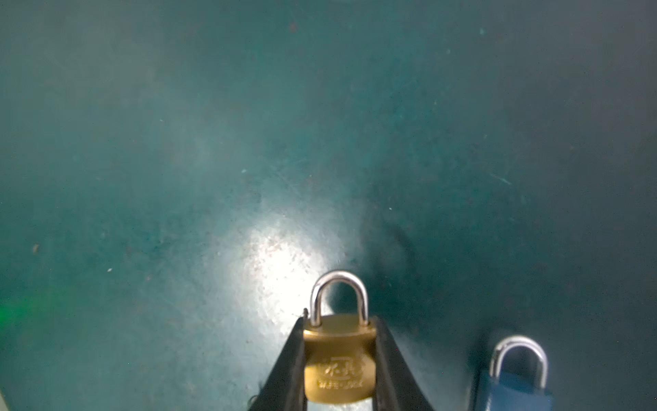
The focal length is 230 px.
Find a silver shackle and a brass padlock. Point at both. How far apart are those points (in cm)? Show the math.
Silver shackle: at (316, 300), depth ≈ 8.8 cm
Brass padlock: at (338, 337), depth ≈ 7.9 cm
Difference across the image ≈ 1.2 cm
Depth difference = 8.8 − 7.9 = 0.9 cm
Straight-line distance = √(difference across the image² + depth difference²) = √(1.2² + 0.9²) = 1.5 cm
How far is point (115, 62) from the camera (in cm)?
13.7
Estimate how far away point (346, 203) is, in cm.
11.2
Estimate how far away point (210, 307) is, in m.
0.13
